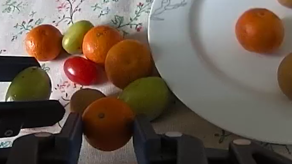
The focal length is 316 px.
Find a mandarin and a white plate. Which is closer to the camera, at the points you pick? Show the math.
Mandarin: at (107, 129), depth ≈ 13.6 cm
White plate: at (193, 100), depth ≈ 18.1 cm
Compare the depths: 13.6 < 18.1
Closer to the camera: mandarin
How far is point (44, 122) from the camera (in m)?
0.174
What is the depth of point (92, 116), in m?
0.139
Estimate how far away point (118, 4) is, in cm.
28.4
